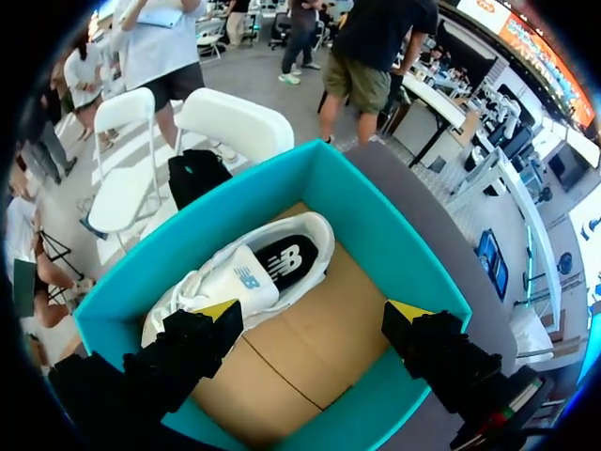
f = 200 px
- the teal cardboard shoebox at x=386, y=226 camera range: 0.222 m
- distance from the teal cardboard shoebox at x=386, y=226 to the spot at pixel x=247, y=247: 0.155 m
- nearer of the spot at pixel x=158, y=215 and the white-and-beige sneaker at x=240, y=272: the white-and-beige sneaker at x=240, y=272
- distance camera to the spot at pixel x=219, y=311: 0.089 m
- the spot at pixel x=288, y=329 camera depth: 0.253 m
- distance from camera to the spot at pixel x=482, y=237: 1.393 m
